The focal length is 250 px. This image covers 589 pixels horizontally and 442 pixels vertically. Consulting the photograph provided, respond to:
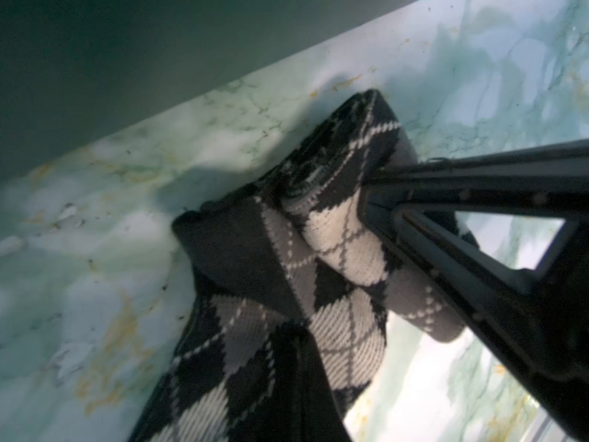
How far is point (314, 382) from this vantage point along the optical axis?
0.071 metres

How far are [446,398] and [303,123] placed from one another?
0.157 metres

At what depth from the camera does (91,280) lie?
8.0cm

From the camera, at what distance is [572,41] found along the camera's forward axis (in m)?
0.172

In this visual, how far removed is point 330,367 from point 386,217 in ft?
0.180

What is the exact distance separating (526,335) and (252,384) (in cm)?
8.1

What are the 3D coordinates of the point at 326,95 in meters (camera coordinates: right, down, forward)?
(0.014, -0.051, 0.104)

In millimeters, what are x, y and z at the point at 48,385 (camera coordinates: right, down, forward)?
(-73, 46, 78)

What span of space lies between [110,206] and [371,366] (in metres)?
0.108

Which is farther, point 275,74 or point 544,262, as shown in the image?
point 275,74

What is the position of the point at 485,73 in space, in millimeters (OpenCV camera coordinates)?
(113, -82, 139)

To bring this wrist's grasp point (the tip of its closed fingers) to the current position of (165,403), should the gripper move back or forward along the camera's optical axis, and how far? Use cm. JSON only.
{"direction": "back", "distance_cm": 1.7}

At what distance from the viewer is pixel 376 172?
8.5 centimetres

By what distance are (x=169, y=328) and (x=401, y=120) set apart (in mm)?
130

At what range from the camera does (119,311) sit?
83mm

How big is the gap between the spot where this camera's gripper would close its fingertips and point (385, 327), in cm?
3.8

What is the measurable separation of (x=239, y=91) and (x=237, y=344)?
0.085m

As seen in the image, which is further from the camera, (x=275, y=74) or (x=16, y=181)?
(x=275, y=74)

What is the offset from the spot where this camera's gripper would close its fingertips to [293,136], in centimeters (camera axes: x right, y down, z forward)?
(-0.1, -7.8, 0.3)

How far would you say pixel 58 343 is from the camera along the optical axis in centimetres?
7.8

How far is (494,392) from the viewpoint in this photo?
6.12 inches

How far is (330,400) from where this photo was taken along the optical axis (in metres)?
0.066

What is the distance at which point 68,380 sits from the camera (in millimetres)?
80

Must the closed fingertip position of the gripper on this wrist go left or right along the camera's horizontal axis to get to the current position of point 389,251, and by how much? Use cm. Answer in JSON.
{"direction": "right", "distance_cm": 3.4}
